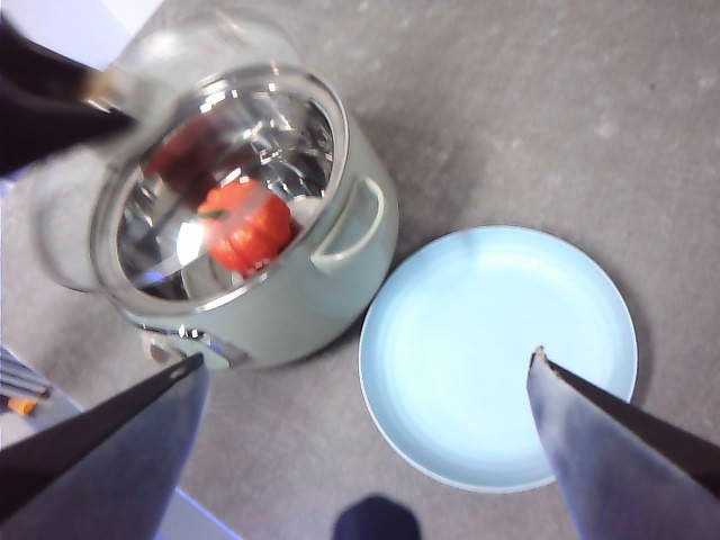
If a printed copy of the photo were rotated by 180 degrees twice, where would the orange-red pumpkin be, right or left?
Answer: left
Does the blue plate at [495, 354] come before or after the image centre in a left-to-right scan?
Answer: after
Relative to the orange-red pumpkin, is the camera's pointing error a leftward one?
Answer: no
